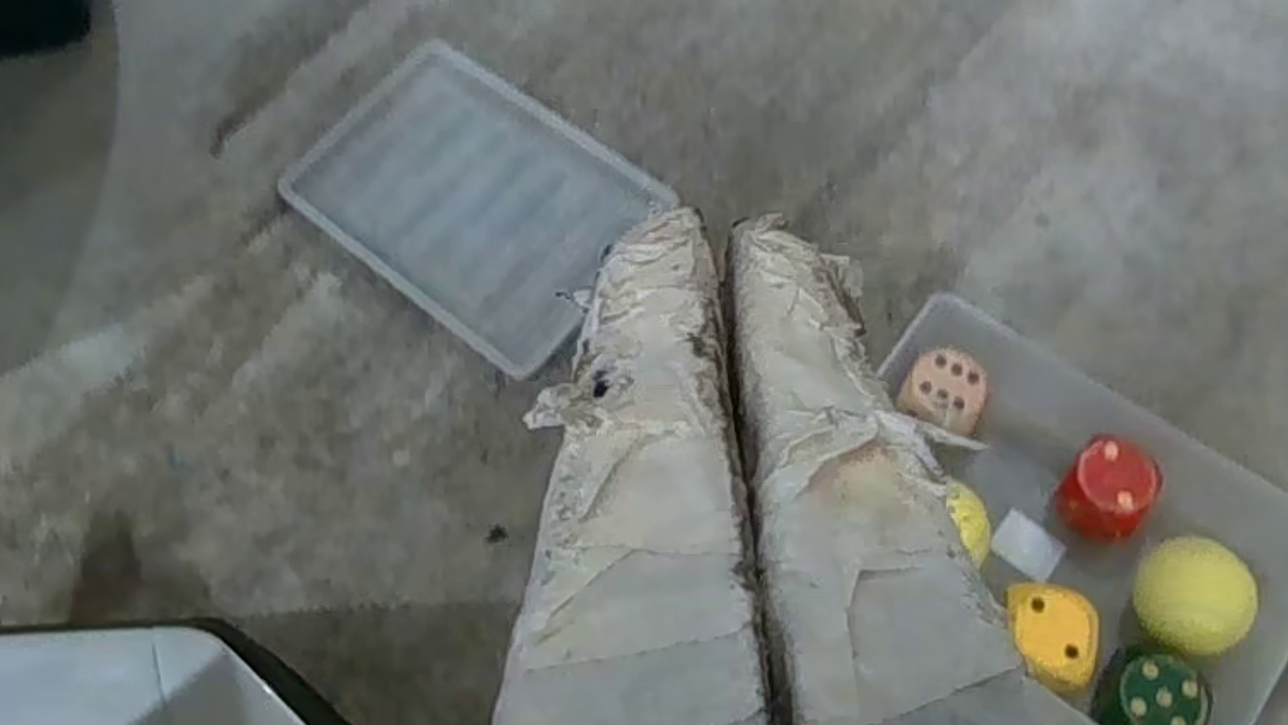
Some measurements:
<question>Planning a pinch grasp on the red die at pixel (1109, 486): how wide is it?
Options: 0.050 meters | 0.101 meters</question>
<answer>0.050 meters</answer>
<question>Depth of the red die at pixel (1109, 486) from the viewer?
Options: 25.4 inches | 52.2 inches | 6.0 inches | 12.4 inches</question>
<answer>25.4 inches</answer>
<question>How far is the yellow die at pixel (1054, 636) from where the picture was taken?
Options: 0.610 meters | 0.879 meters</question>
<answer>0.610 meters</answer>
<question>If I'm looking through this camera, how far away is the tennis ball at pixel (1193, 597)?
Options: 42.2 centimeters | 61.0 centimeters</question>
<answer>61.0 centimeters</answer>
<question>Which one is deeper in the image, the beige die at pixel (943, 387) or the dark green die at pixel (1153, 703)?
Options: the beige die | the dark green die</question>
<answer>the beige die</answer>
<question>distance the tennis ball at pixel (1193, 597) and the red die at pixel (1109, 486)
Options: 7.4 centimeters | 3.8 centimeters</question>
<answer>7.4 centimeters</answer>
